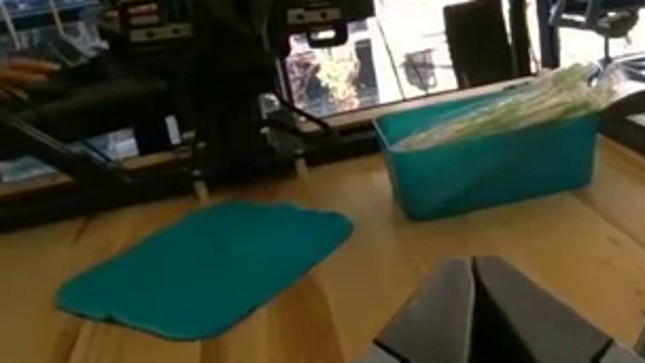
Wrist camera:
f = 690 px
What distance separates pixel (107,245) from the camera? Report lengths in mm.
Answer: Roughly 660 mm
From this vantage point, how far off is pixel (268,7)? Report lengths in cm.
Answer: Roughly 56 cm
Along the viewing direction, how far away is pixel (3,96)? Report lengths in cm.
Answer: Roughly 99 cm
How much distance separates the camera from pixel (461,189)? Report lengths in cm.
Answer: Roughly 57 cm
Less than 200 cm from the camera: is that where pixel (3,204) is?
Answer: Yes
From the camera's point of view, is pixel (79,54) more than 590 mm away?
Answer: Yes
